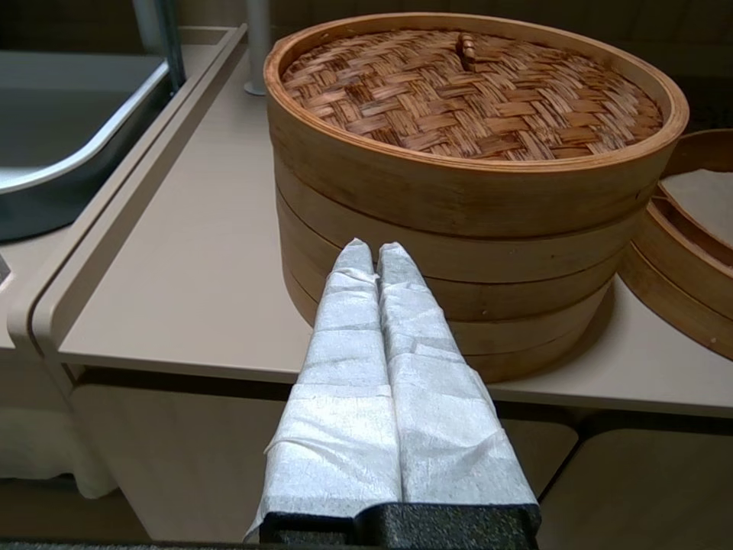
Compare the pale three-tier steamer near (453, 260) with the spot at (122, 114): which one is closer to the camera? pale three-tier steamer near (453, 260)
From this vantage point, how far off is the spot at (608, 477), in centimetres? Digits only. 40.4
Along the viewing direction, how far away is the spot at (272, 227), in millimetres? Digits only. 444
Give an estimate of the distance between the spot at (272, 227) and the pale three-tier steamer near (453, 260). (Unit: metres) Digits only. 0.220
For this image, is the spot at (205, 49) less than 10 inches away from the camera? No
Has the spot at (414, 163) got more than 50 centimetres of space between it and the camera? No
